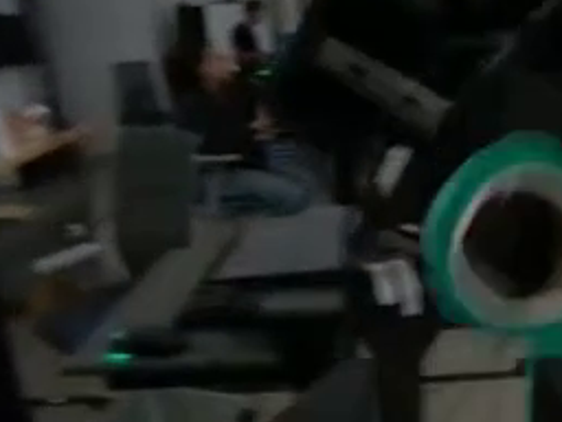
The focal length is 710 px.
<question>Which one is more in the foreground, the spot at pixel <159, 372> or the spot at pixel <148, 212>?</question>
<answer>spot at pixel <159, 372></answer>
<question>The spot at pixel <139, 354> is how far from the camera? Report lengths in centimetres. Number only.</question>
<answer>114.3</answer>
<question>I need to know which of the spot at pixel <42, 348> and the spot at pixel <161, 341> is farther from the camera.</question>
<answer>spot at pixel <42, 348></answer>
<question>How far does the camera sit from the spot at pixel <25, 89>? Report lengths in centimetres. Number only.</question>
<answer>318.7</answer>
<question>What is the distance between the camera and the spot at pixel <310, 53>? Report lengths in centimetres. Number only.</question>
<answer>24.1</answer>
